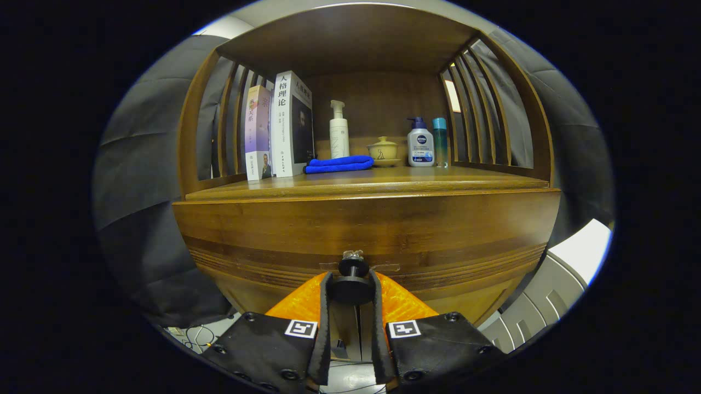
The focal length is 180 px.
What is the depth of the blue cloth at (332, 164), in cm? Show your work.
Physical size ≈ 13.6 cm
Endpoints: (304, 167), (373, 161)
Apparent size = √((373 - 304)² + (167 - 161)²) = 69 px
Distance = focal length · physical size / apparent size = 180 · 13.6 / 69 = 35.5 cm
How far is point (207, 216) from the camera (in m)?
0.18
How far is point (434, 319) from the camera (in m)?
0.06
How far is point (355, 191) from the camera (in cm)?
16.4
